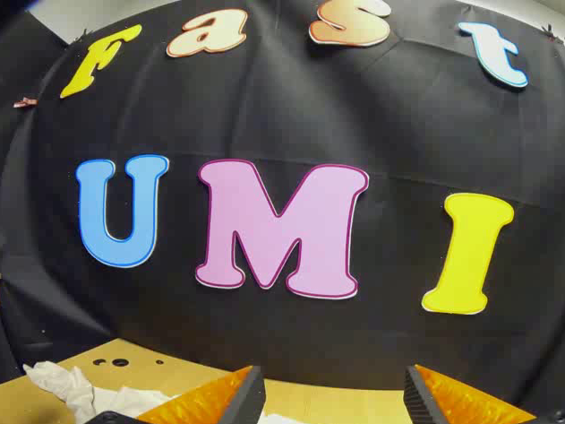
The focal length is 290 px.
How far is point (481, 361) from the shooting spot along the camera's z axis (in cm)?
52.3

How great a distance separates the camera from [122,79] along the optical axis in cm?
65.9

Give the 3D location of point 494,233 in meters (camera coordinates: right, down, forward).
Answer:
(0.455, 0.041, 0.499)

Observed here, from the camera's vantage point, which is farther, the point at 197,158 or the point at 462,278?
the point at 197,158

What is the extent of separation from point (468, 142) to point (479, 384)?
0.739 m

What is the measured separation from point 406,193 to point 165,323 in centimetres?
71.7

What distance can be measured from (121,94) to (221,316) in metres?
0.737

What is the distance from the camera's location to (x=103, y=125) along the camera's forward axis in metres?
0.667

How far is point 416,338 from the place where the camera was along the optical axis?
1.835 ft

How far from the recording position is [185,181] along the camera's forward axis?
0.634 meters

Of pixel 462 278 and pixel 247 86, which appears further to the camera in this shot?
pixel 247 86

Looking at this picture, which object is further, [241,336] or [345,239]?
[241,336]

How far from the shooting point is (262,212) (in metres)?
0.600

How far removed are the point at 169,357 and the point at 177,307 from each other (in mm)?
252

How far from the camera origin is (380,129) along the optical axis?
550mm

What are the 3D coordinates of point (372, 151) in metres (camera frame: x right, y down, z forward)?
(0.179, -0.145, 0.556)

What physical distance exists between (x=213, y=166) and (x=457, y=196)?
20.69 inches

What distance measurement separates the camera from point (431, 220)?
1.751 feet

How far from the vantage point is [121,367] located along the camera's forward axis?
2.049ft

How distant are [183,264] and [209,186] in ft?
0.715

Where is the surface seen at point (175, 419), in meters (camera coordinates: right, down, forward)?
(-0.045, 0.084, 0.075)
